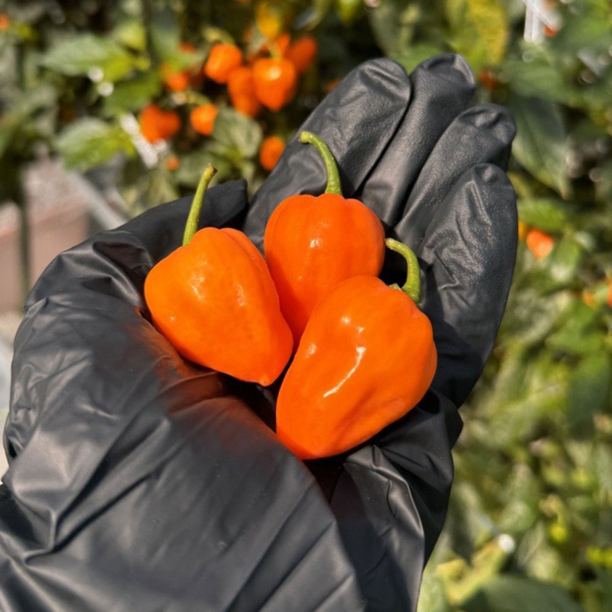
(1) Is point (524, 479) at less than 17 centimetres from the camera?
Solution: no
